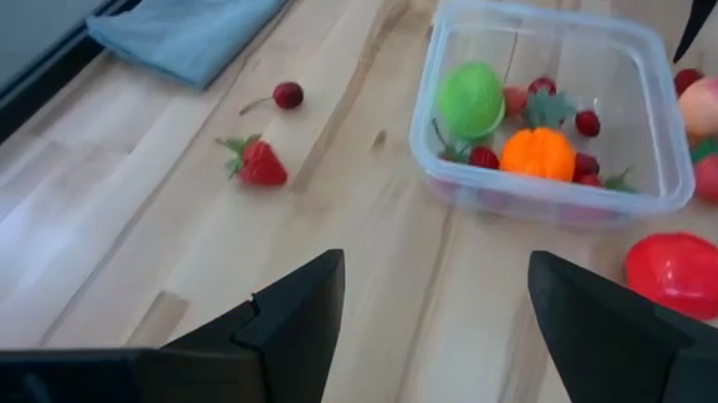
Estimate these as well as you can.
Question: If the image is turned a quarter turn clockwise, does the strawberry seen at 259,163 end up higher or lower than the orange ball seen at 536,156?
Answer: Higher

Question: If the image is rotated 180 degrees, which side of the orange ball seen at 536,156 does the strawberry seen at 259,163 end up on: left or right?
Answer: Right

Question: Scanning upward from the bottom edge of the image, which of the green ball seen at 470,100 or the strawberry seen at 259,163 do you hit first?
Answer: The strawberry

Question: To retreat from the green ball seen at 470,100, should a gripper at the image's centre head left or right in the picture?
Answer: Left

